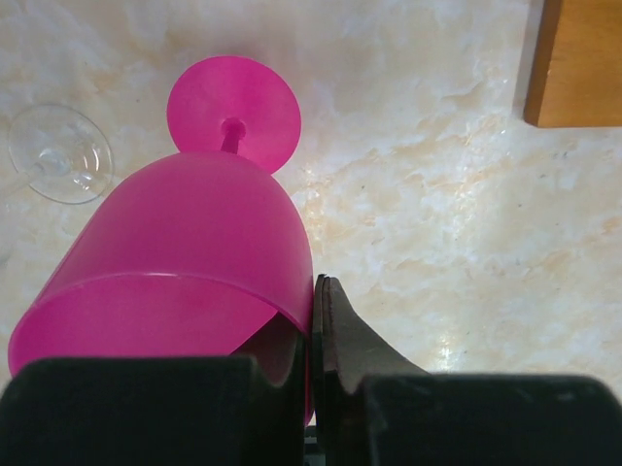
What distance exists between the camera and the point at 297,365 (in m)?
0.075

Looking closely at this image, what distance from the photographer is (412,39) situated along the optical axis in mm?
255

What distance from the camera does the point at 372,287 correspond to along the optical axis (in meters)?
0.336

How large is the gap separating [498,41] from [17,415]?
0.966 ft

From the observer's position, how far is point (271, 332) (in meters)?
0.095

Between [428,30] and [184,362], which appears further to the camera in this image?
[428,30]

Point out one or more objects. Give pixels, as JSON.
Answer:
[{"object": "pink wine glass", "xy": [190, 243]}]

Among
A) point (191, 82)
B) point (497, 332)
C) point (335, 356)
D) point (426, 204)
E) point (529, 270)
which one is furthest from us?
point (497, 332)

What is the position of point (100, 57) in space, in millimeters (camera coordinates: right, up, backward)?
(-130, 108, -259)

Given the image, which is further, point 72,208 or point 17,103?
point 72,208

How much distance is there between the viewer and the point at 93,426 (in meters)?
0.031

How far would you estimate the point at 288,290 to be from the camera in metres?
0.103

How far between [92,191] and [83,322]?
7.93 inches

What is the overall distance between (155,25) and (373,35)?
131mm

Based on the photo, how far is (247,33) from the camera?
25.4 cm

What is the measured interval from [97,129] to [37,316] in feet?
0.670

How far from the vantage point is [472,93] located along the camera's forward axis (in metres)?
0.270

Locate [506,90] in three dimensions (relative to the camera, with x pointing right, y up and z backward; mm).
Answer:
(127, 92, -269)
